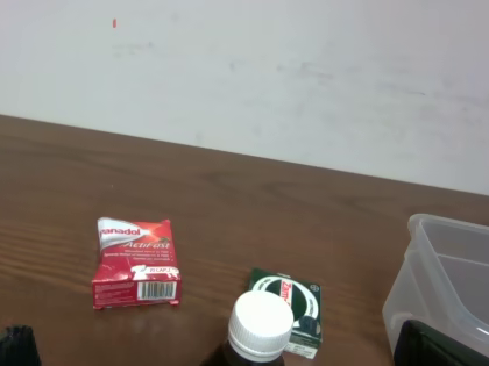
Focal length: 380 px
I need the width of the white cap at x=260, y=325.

2.8 centimetres

